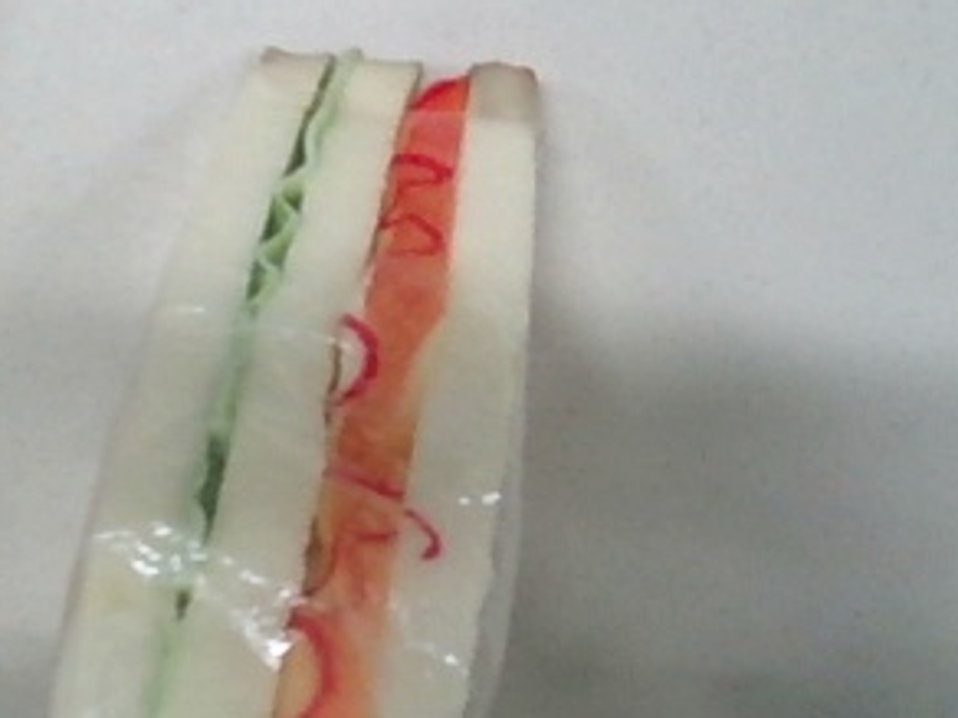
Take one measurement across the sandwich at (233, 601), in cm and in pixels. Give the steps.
True size ≈ 5.0 cm
Endpoints: (76, 582), (499, 635)
Size in pixels = √((499 − 76)² + (635 − 582)²) = 426 px
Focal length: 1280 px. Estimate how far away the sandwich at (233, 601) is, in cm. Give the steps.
Depth = focal length × true size / size in pixels = 1280 × 5.0 / 426 = 15.0 cm
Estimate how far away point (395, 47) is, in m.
0.21
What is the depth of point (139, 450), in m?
0.15
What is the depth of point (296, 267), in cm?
16.5
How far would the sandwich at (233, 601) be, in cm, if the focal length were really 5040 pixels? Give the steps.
Depth = focal length × true size / size in pixels = 5040 × 5.0 / 426 = 59.2 cm
